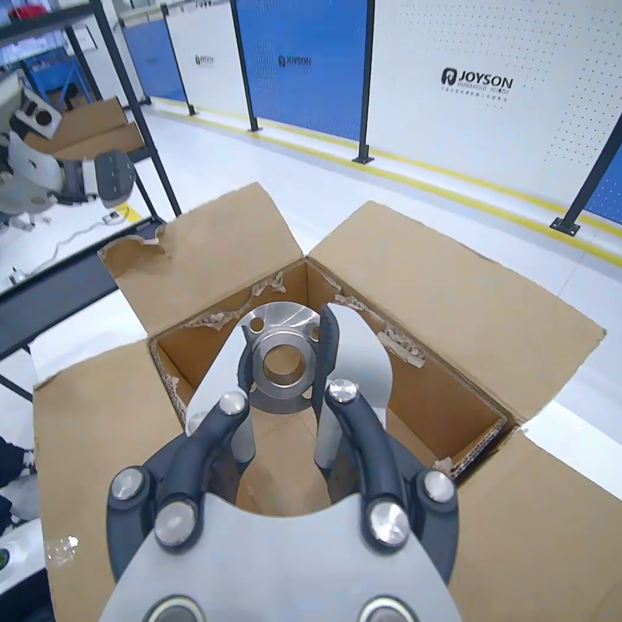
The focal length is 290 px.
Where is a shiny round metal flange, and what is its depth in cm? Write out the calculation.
Position in the image: (291, 324)
Edges: (279, 302), (279, 413)
Apparent size = 413 - 302 = 111 px
Real size ≈ 5.0 cm
Depth = focal length · real size / apparent size = 290 · 5.0 / 111 = 13.1 cm
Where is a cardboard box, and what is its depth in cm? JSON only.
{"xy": [479, 344], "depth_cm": 27.7}
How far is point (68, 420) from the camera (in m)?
0.263
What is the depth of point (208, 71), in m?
2.936
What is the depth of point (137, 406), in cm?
27.8
